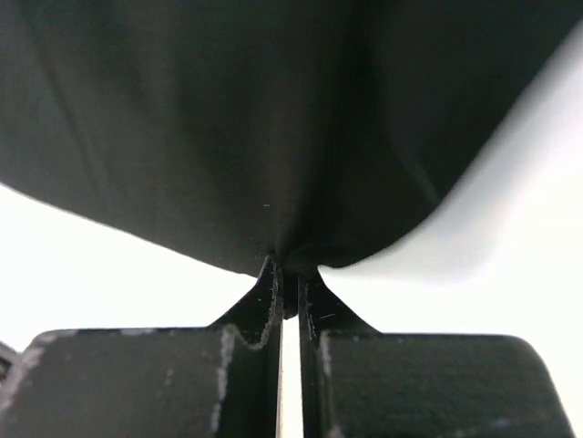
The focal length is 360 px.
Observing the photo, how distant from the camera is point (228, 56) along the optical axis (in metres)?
0.130

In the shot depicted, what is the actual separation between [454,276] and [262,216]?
3.31 inches

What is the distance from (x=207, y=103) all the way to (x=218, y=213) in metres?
0.052

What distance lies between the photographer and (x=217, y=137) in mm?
149

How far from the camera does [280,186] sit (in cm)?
14.9

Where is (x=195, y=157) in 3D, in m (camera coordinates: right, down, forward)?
(-0.044, -0.027, 0.159)

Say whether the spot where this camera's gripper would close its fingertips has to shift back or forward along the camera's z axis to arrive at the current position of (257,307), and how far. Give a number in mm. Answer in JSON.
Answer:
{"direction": "back", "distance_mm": 59}

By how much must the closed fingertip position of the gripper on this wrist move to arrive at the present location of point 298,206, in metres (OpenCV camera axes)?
(0.003, -0.022, 0.002)

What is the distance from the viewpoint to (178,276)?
0.738 feet

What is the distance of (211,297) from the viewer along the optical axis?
22.3 centimetres

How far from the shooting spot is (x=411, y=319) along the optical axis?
0.161m

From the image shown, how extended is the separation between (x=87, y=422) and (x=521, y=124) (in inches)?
5.04

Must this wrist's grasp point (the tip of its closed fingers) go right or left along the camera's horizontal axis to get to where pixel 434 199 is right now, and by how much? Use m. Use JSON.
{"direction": "right", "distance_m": 0.053}

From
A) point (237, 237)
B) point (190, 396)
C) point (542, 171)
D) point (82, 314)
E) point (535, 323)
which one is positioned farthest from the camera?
point (82, 314)

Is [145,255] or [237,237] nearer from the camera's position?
[237,237]

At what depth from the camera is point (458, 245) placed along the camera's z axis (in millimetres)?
137

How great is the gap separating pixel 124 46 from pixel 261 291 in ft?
0.386

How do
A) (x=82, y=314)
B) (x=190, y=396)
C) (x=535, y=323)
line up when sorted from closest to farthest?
1. (x=190, y=396)
2. (x=535, y=323)
3. (x=82, y=314)

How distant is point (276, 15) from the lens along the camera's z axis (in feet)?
0.385

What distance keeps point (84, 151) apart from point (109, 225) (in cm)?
5.5

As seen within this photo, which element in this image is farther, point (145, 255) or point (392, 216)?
point (145, 255)

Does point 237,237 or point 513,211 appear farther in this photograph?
point 237,237

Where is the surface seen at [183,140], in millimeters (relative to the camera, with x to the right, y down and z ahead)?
(-49, -34, 158)

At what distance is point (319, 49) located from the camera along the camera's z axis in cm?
11.9

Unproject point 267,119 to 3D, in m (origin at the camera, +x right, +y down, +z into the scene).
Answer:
(-0.010, -0.038, 0.136)

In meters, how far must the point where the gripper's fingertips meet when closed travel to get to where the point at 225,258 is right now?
0.057
